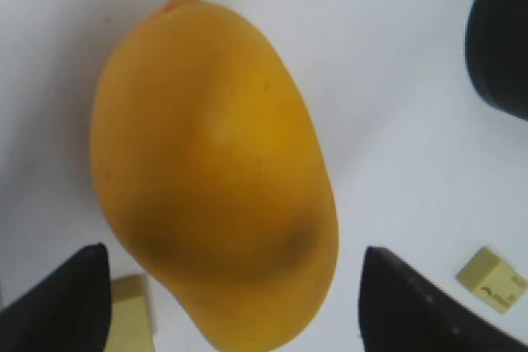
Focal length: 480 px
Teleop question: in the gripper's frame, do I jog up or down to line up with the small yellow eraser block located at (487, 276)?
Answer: down
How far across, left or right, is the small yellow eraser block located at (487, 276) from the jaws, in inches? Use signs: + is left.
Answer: -4.8
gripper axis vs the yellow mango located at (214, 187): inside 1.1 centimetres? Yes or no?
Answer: no
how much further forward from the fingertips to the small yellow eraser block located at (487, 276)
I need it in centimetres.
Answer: 9.0
